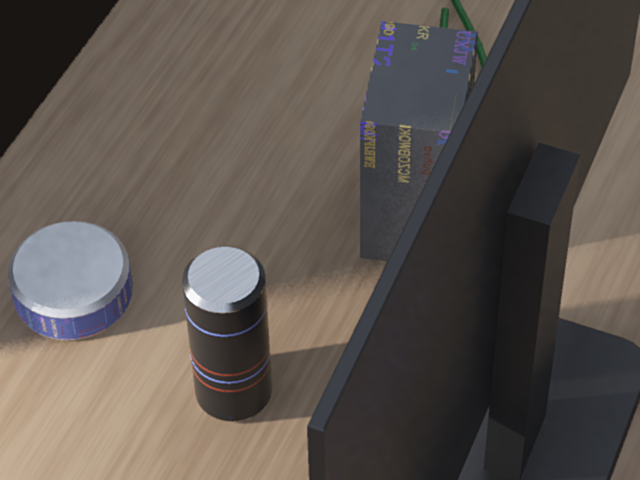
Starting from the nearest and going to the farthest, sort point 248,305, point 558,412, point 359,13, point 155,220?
point 248,305 → point 558,412 → point 155,220 → point 359,13

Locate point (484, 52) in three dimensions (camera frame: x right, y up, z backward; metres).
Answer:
(0.128, 0.146, -1.555)

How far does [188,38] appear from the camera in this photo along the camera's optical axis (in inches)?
62.09

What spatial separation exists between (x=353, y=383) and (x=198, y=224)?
60.8 cm

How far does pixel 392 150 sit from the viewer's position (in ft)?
4.392

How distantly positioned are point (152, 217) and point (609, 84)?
1.149 ft

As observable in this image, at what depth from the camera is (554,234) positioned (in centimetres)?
112.4

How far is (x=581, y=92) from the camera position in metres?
1.244

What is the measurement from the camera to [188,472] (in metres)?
1.330

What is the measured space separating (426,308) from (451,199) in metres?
0.058

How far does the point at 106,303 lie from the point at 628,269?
0.373 m

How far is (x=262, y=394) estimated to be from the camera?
134.1 centimetres

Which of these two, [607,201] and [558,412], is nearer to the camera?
[558,412]

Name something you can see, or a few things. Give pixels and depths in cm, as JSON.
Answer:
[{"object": "box", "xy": [407, 122], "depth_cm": 132.0}]

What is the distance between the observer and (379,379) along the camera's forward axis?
0.916 m

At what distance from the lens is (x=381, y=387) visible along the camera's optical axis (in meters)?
0.926

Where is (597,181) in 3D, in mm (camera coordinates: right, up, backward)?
(206, 43, -1480)

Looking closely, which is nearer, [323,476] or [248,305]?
[323,476]
